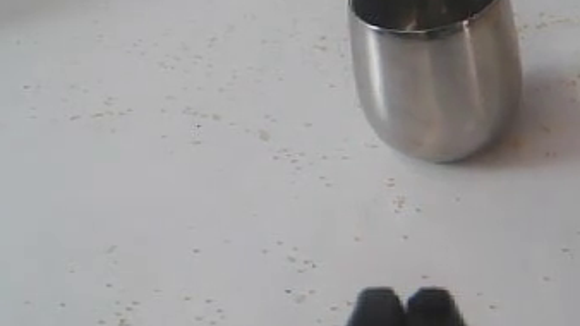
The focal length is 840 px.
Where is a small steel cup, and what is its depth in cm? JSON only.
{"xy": [431, 12], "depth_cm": 39.1}
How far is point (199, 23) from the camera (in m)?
0.514
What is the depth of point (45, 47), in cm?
52.0
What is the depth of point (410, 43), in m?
0.328
